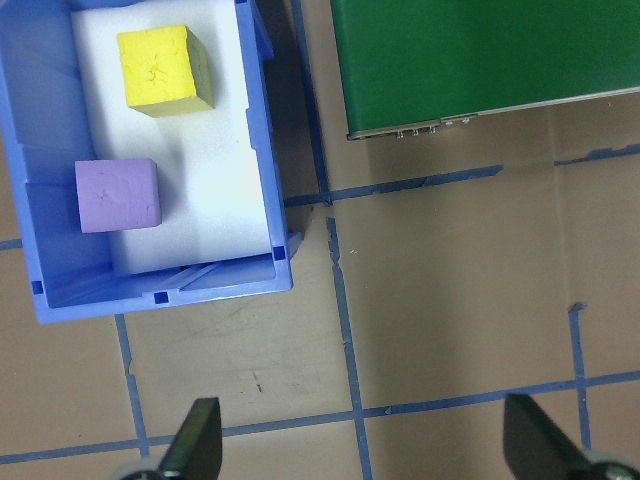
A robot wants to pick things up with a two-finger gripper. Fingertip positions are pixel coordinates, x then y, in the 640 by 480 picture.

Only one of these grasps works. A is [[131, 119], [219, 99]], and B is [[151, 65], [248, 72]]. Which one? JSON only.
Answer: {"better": "A", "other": "finger_hits_object"}

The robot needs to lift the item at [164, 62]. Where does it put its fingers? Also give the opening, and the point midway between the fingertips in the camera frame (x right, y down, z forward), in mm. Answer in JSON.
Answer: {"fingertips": [[122, 89], [217, 73]], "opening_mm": 88, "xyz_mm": [-139, -144, 420]}

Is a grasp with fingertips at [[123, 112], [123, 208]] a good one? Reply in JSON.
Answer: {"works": false, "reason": "finger_hits_object"}

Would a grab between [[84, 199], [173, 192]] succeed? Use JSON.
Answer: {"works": false, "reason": "blocked"}

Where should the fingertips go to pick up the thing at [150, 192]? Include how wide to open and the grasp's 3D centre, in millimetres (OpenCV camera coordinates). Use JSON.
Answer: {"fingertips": [[119, 149], [131, 241]], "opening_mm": 83, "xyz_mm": [-179, -40, 416]}

